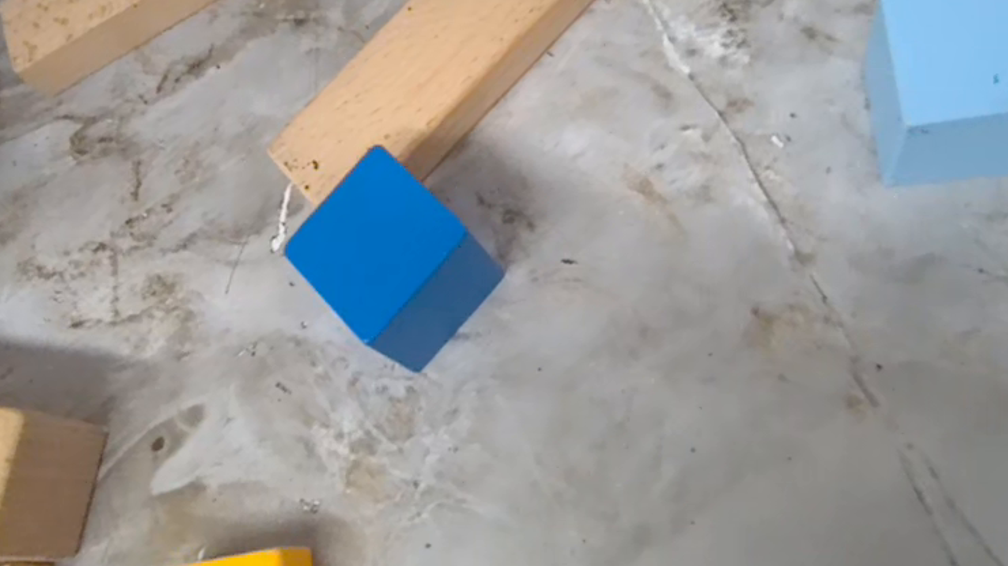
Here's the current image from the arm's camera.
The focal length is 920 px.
If I'm looking through this camera, how far away is the blue cube at (382, 249)?
A) 18.5 cm B) 35.5 cm
Answer: A
Tell me the width of the blue cube at (382, 249) in the real world.
A) 3.8 cm B) 6.0 cm
Answer: A
